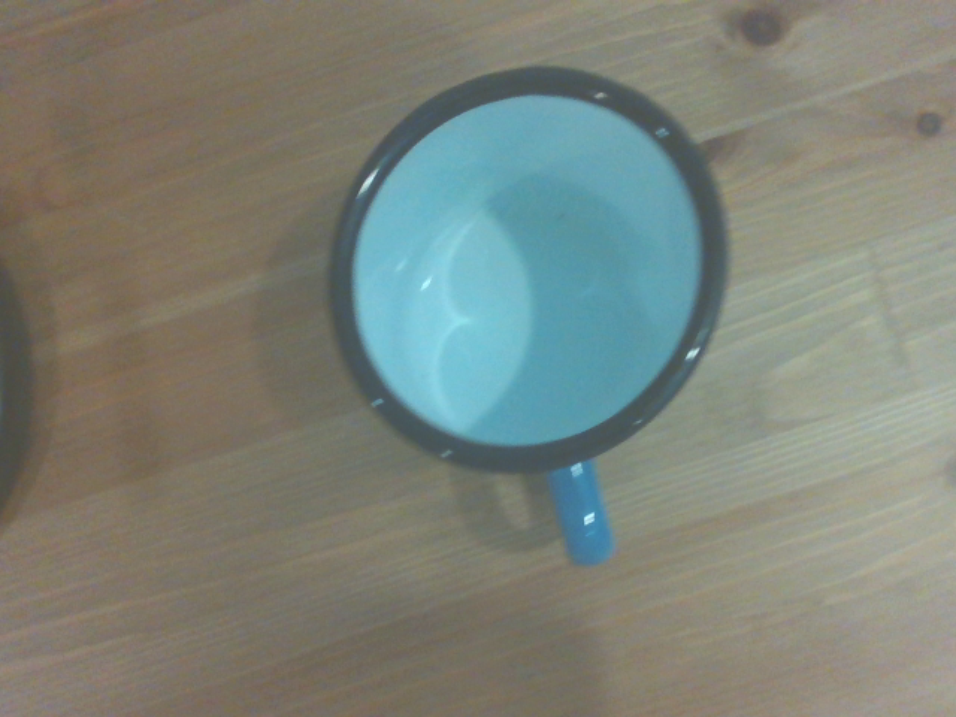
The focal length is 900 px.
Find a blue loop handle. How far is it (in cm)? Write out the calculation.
Location: (580, 514)
Edge pixels: (559, 521), (605, 509)
Apparent span = sqrt((605 - 559)^2 + (521 - 509)^2) = 48 px
Physical span: about 1.4 cm
Distance from the camera = focal length * physical span / apparent span = 900 * 1.4 / 48 = 26.2 cm
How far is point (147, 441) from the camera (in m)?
0.294
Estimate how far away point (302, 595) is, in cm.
28.7
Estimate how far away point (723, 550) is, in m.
0.278
